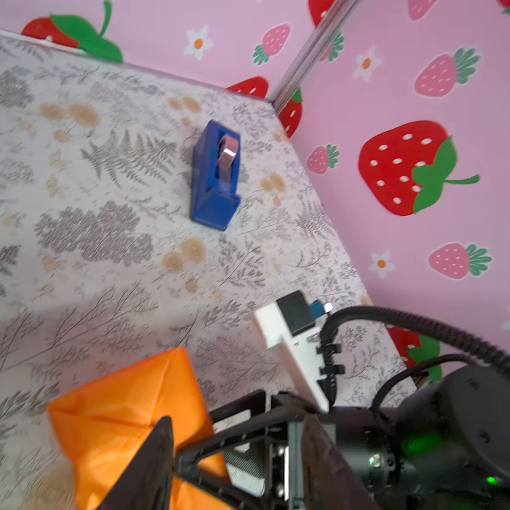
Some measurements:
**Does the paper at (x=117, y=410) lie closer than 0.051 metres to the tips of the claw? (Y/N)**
N

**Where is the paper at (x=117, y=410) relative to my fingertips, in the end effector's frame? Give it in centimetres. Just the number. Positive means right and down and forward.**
(-7.4, 6.1, 5.3)

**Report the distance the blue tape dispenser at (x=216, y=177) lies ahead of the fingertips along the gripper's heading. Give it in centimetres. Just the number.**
36.3

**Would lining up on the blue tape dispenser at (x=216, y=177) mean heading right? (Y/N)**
N

